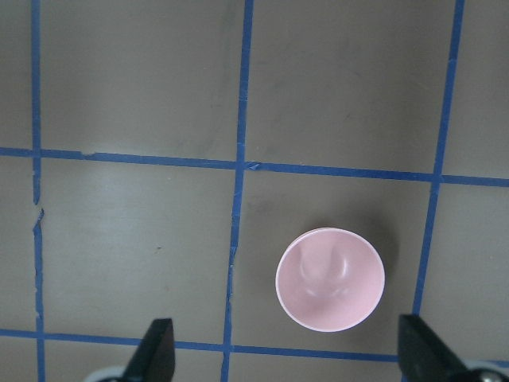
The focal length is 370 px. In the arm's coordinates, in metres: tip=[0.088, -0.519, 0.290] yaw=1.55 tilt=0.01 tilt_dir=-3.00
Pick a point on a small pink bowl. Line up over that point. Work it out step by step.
Small pink bowl: at (329, 274)
Spot straight below the gripper: (268, 216)
Gap right in the image ≈ 0.076 m
Gap up in the image ≈ -0.075 m
Image right, in the arm's axes = (cos(yaw), sin(yaw)) = (cos(1.55), sin(1.55)) = (0.021, 1.000)
Image up, in the arm's axes = (-sin(yaw), cos(yaw)) = (-1.000, 0.021)
Move = gap right × image right + gap up × image up = 0.076 × (0.021, 1.000) + (-0.075) × (-1.000, 0.021) = (0.077, 0.074) m
Goal = tip + move = (0.088, -0.519) + (0.077, 0.074) = (0.165, -0.445) m
Distance to move = √(0.077² + 0.074²) = 0.107 m
Already lined up (within 0.02 m)? 0.107 ≥ 0.02, so no
